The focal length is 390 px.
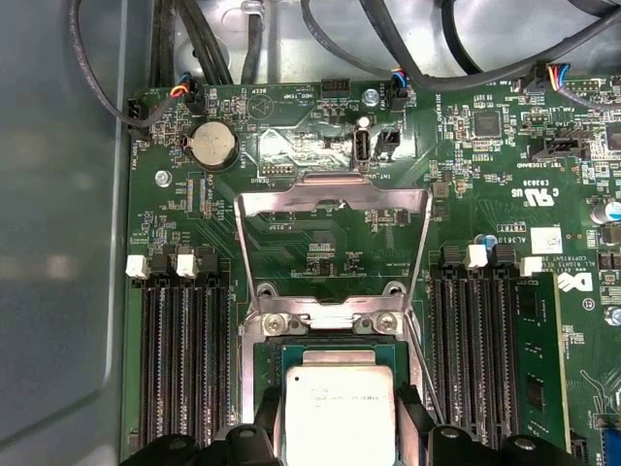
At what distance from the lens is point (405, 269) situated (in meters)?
0.166

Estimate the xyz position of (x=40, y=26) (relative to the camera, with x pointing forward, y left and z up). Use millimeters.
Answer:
(124, 88, 69)

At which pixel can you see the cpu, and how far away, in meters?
(340,398), 0.145 meters

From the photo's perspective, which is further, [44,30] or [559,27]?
[559,27]

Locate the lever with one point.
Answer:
(426,373)

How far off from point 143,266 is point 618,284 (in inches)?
7.82

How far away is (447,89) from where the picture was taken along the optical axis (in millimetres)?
164

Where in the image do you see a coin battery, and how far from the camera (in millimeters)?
(212, 146), 169 millimeters

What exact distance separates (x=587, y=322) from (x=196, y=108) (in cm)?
19.2

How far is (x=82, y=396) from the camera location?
14.2 cm

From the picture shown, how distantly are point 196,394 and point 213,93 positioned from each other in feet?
0.439

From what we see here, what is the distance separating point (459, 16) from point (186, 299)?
0.623 feet

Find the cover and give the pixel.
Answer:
[334, 190]

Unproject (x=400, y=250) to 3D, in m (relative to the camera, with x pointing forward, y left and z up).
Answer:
(0.167, -0.040, -0.005)

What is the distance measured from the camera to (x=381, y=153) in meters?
0.171

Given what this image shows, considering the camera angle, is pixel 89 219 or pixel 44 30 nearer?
pixel 44 30

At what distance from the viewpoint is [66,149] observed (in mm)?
136

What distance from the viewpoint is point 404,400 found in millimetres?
136

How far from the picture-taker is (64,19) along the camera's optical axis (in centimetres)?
13.6

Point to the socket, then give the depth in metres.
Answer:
(330, 340), 0.155 metres

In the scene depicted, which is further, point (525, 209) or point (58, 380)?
point (525, 209)

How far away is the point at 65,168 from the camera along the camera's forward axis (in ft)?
0.444
